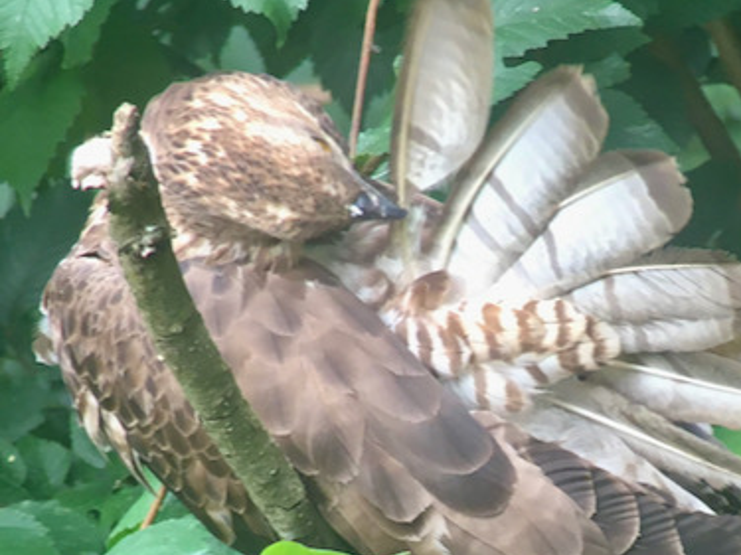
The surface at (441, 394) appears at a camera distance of 137 cm.
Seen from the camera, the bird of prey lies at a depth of 138 cm.
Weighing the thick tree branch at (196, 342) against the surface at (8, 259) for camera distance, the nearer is the thick tree branch at (196, 342).
